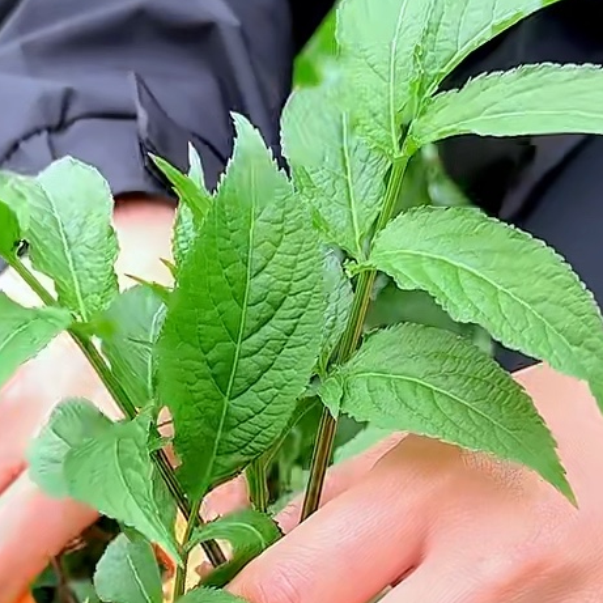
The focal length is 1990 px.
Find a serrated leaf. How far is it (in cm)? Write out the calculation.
Position in the image: (243, 321)
Opposite edges: (200, 499), (260, 137)
Span in the image = √((260 - 200)² + (499 - 137)²) = 367 px
Actual span ≈ 9.0 cm
Distance = focal length × actual span / span in the image = 1990 × 9.0 / 367 = 48.8 cm
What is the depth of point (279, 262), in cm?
48.4
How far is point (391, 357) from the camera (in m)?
0.50
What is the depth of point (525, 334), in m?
0.47
